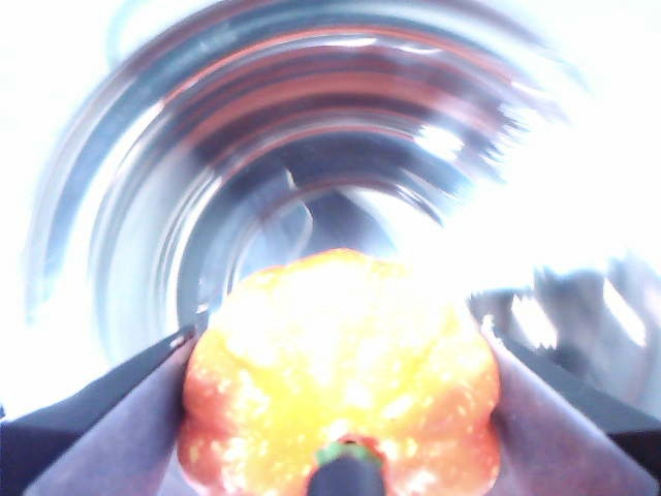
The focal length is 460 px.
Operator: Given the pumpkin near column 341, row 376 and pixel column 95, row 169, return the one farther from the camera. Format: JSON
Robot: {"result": "pixel column 95, row 169"}
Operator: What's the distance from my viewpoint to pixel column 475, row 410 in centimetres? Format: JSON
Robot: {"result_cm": 10.4}
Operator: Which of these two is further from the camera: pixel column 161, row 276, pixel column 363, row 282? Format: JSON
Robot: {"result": "pixel column 161, row 276"}
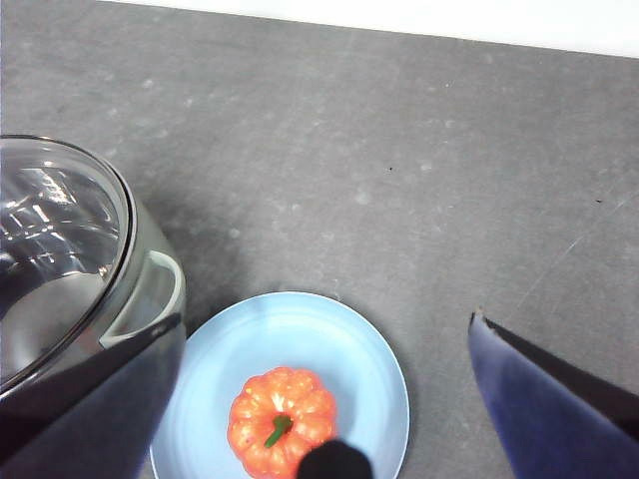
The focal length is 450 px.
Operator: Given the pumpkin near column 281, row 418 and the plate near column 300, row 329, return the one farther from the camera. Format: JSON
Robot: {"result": "plate"}
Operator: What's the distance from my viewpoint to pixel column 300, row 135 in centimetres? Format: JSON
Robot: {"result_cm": 56.4}
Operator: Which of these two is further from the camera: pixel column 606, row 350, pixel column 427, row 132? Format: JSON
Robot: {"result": "pixel column 427, row 132"}
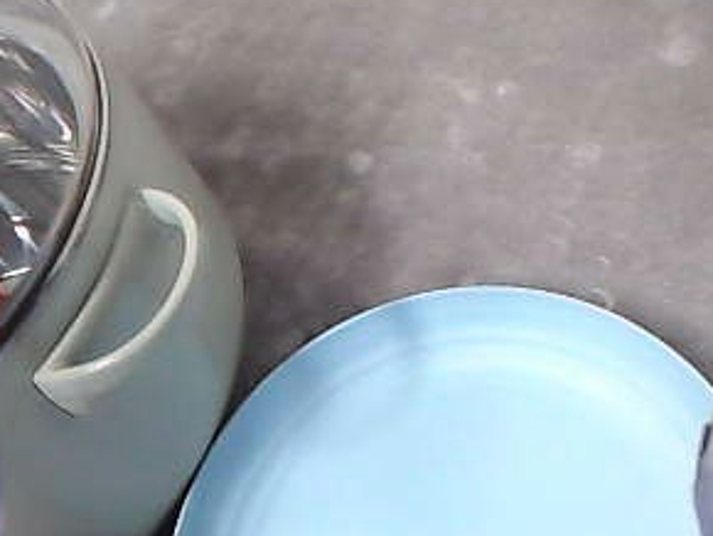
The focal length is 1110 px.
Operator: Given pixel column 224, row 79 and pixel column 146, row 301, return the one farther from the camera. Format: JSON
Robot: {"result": "pixel column 224, row 79"}
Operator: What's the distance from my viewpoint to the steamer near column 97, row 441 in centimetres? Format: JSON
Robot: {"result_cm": 34.8}
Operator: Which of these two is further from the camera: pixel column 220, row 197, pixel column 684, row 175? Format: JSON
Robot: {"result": "pixel column 220, row 197"}
